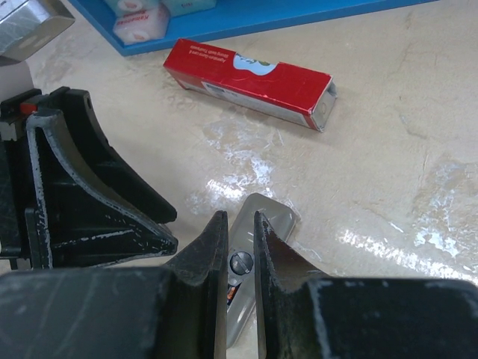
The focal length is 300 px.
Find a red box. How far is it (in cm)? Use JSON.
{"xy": [297, 95], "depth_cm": 25.7}
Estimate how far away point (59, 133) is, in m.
0.149
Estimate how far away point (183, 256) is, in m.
0.089
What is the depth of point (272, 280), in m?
0.064
